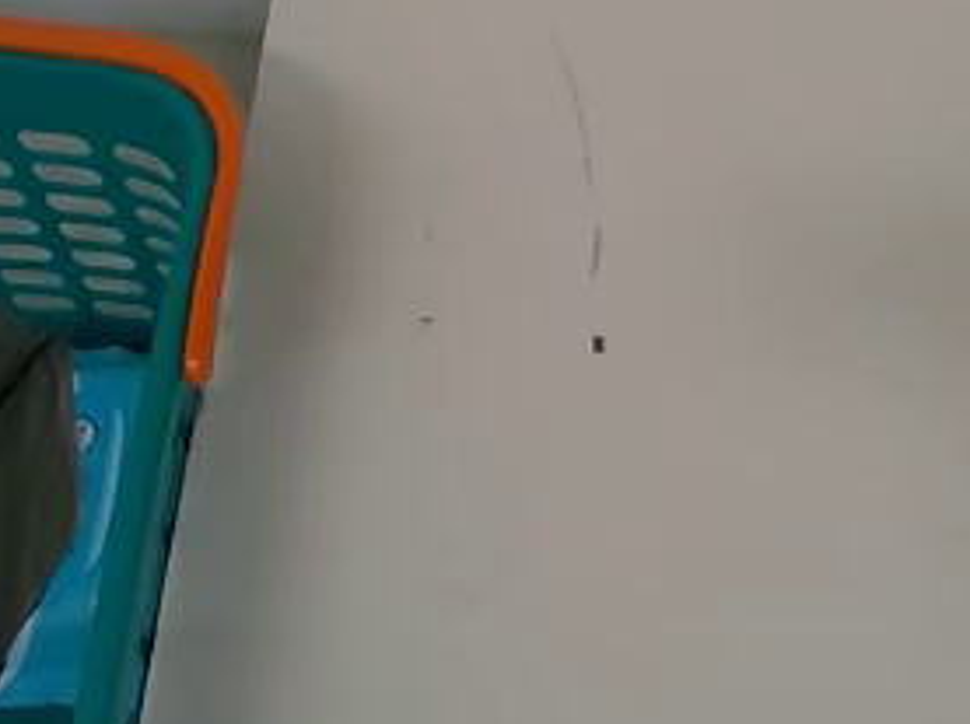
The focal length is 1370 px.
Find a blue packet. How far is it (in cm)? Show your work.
Position in the image: (43, 669)
Edges: (30, 704), (118, 355)
Size in pixels = √((118 − 30)² + (704 − 355)²) = 360 px
True size ≈ 13.4 cm
Distance from the camera = focal length × true size / size in pixels = 1370 × 13.4 / 360 = 51.0 cm
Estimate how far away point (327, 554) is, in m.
0.418
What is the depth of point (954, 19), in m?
0.545
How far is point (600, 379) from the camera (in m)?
0.455
